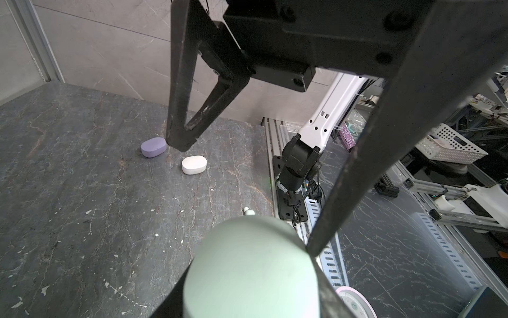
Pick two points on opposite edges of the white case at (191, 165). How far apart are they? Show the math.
Actual size ≈ 6.0 cm
Endpoints: (181, 167), (206, 163)
Apparent size = √((206 − 181)² + (167 − 163)²) = 25 px
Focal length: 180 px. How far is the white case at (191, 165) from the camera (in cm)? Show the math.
Depth = focal length × actual size / apparent size = 180 × 6.0 / 25 = 43.2 cm
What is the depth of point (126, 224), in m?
0.33
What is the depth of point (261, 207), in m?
0.43
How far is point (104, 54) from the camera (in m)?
0.57
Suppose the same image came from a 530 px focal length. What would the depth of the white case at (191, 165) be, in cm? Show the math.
Depth = focal length × actual size / apparent size = 530 × 6.0 / 25 = 127.2 cm
